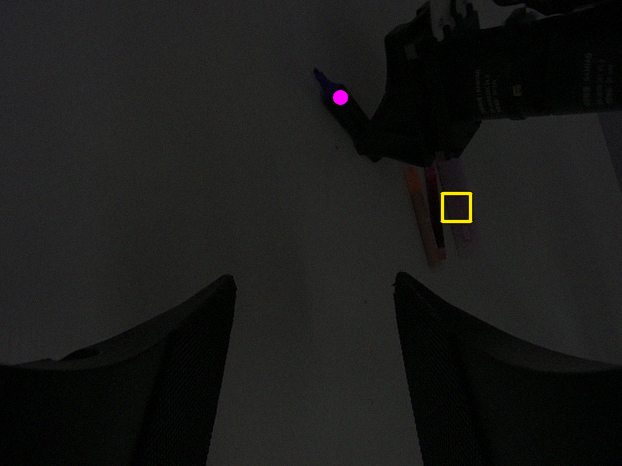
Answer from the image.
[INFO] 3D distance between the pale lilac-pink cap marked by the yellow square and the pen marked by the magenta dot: 163 mm
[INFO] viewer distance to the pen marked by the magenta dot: 336 mm
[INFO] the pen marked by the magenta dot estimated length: 72 mm
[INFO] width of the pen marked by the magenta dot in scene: 24 mm
